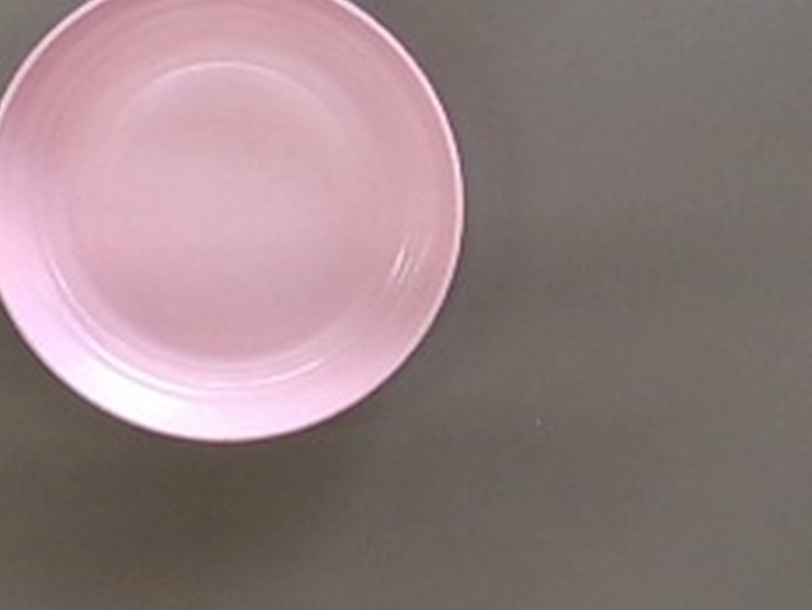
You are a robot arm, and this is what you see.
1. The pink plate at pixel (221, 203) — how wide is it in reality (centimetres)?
19.6
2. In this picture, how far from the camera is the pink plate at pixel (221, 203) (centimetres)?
57.5
